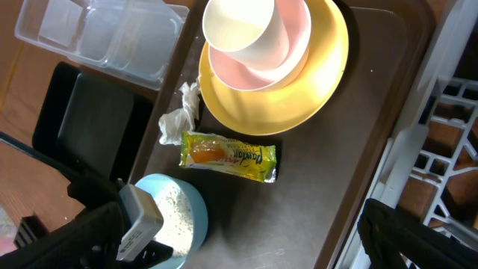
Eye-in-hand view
(1) Ranked by vertical place in the image, with rank 1 nearest the top edge, which of the white cup or the green-and-yellow wrapper has the higher-numbered rank?
a) the green-and-yellow wrapper b) the white cup
Solution: a) the green-and-yellow wrapper
(2) In the camera's view, shifting the gripper which way, left or right, would narrow the sideways gap to the crumpled tissue?
a) left b) right
Solution: a) left
